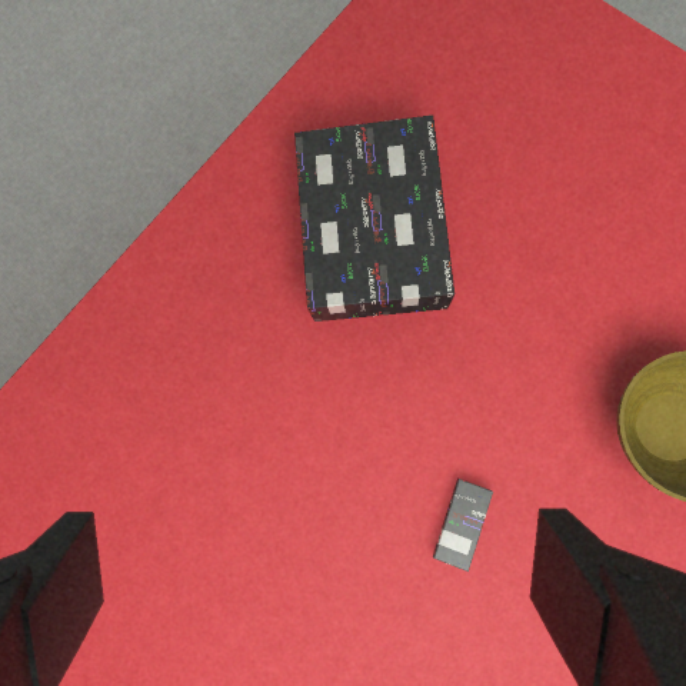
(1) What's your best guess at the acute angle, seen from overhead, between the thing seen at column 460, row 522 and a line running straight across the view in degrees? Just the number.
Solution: 70
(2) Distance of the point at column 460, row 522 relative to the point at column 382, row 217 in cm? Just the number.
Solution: 24.4
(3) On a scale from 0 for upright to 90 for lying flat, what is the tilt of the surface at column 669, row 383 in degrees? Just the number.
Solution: 43
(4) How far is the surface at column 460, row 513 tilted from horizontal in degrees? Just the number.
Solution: 0
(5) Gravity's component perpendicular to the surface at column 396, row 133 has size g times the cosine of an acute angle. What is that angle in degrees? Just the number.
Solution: 0
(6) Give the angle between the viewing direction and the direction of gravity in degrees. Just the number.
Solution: 11
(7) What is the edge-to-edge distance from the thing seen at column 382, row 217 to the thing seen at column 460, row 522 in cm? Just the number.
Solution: 13.8
